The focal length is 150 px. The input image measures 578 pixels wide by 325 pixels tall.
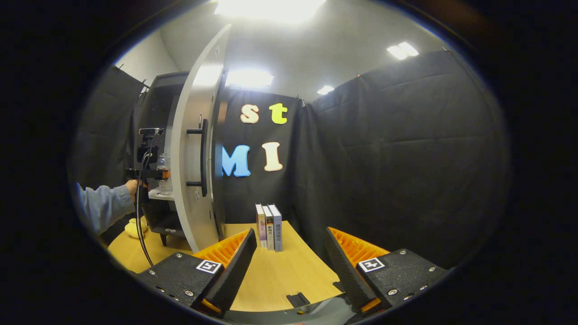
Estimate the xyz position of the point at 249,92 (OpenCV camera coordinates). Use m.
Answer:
(-0.425, -0.887, 1.324)

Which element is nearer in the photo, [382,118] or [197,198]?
[197,198]

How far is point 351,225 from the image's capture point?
2.664ft

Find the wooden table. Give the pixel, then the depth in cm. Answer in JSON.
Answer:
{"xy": [279, 271], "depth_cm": 49.6}

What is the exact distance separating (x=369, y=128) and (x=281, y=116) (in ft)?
3.10

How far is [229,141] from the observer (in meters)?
1.21

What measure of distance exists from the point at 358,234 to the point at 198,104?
3.382 ft

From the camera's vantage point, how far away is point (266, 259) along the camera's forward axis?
22.99 inches

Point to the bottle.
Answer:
(165, 183)

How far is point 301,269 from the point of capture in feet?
1.67

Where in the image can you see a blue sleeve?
[102,205]

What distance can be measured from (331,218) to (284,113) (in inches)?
47.67

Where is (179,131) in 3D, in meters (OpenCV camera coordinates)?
(-0.162, -0.057, 0.164)

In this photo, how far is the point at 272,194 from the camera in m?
1.28

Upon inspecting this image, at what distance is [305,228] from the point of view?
117.0 cm

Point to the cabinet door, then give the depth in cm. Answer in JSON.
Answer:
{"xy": [191, 148], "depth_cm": 23.5}

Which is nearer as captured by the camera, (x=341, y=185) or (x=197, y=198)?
(x=197, y=198)

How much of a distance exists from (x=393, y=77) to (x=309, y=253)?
122.4 centimetres

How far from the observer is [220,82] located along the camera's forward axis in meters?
0.46

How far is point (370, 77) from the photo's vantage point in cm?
66.9
